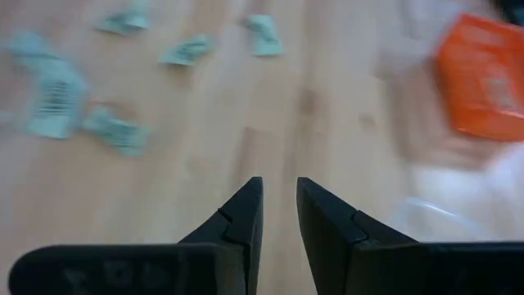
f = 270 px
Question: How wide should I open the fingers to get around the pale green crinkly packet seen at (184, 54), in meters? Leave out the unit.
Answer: 0.023

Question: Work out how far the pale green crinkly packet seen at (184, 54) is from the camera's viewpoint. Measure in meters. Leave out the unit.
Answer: 0.250

